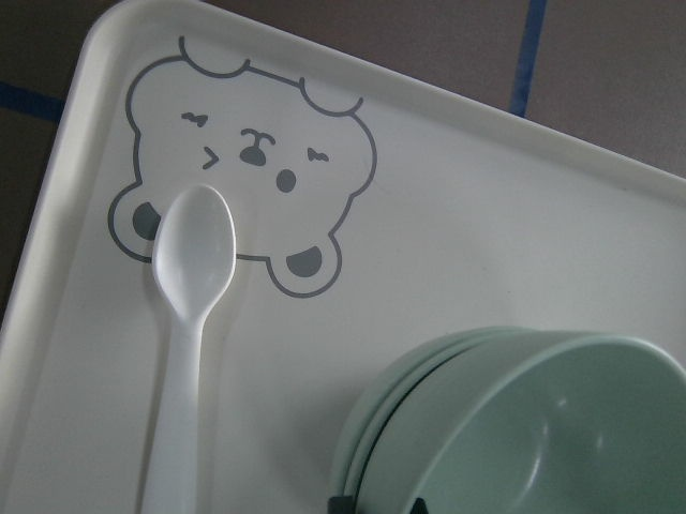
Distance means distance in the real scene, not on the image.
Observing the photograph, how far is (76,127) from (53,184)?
0.03 m

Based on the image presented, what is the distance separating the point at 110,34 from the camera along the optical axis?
212 mm

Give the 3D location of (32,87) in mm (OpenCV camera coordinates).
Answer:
(-130, -72, 207)

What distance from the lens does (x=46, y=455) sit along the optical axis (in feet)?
0.66

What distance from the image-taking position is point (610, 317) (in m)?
0.27

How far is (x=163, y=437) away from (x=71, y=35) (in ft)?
0.58

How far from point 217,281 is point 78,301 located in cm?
5.7

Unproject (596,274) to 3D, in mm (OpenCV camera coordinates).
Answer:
(138, 8, 270)

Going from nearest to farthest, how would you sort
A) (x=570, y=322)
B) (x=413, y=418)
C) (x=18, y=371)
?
(x=413, y=418), (x=18, y=371), (x=570, y=322)

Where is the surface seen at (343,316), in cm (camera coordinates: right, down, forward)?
(0.0, 2.7, 23.5)

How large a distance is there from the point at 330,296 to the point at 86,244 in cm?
10.8

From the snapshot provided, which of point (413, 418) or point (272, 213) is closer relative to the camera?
point (413, 418)

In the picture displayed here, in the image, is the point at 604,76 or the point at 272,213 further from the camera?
the point at 604,76

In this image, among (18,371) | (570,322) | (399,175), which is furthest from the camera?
(570,322)

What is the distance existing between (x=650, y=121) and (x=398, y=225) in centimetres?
16.7

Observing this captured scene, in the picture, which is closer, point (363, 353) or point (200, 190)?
point (200, 190)

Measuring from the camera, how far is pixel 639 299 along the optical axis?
0.28 meters

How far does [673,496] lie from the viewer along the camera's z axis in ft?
0.59

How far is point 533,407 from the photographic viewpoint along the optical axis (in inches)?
7.85

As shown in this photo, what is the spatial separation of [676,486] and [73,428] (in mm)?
235

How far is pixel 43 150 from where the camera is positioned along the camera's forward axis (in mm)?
207

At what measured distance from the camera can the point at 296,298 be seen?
0.23 meters

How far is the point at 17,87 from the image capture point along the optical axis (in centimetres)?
20.5
